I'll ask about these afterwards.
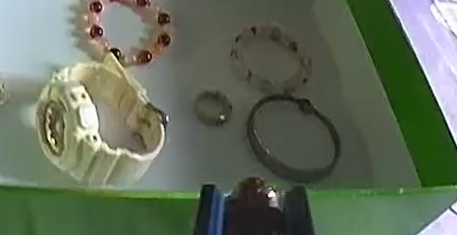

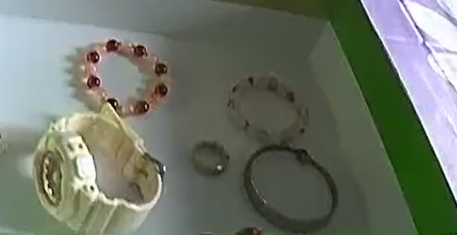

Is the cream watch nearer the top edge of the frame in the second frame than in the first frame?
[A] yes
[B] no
[B]
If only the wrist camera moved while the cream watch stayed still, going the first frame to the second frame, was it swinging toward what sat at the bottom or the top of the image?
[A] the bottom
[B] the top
[B]
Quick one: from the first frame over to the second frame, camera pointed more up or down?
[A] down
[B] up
[B]
